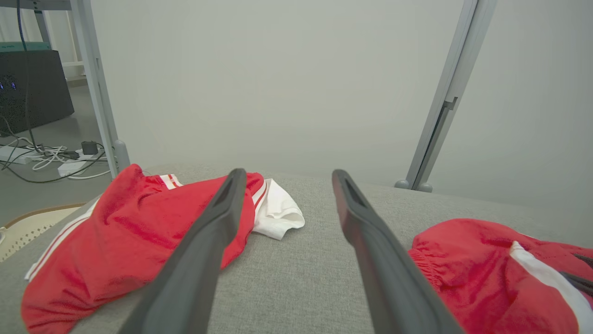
distance from camera to the spot at pixel 419,165 - 0.682 meters
the spot at pixel 418,78–the spot at pixel 155,180 distance - 0.624 meters
excess range of the spot at pixel 418,78 relative to the garment located at 463,259 - 0.370 meters
closer one (the spot at pixel 473,222, the spot at pixel 477,149) - The spot at pixel 473,222
